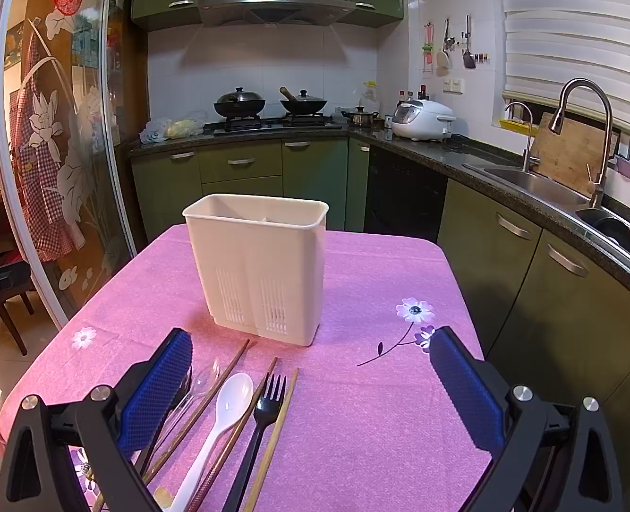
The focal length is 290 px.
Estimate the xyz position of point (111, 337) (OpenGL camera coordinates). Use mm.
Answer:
(-275, -112, -314)

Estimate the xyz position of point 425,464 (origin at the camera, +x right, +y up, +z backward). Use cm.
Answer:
(10.0, -18.7, -19.7)

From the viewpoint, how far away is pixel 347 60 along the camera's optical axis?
1834 mm

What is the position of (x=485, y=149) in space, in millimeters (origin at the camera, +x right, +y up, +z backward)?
(888, 549, -1246)

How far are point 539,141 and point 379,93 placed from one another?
4.545ft

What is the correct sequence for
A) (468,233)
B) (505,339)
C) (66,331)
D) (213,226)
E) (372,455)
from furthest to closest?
(468,233) > (505,339) > (66,331) > (213,226) > (372,455)

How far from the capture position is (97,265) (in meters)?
0.941

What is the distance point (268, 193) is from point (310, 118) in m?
0.577

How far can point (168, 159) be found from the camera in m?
1.383

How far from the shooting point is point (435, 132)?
4.095ft

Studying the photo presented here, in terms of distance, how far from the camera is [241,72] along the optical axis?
5.525 feet

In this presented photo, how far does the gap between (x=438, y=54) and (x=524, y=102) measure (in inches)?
26.11

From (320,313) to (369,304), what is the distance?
77mm

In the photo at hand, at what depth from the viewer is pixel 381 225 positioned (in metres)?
1.413

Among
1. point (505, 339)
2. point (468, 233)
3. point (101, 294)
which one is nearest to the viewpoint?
point (101, 294)

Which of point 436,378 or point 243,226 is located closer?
point 243,226

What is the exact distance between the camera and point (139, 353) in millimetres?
299

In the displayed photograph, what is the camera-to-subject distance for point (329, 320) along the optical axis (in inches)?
14.47

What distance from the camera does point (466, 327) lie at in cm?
34.8

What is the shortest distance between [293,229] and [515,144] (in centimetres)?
136.4

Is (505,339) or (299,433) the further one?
(505,339)

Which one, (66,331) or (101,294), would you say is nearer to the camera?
(66,331)

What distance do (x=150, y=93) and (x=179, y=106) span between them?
253 millimetres
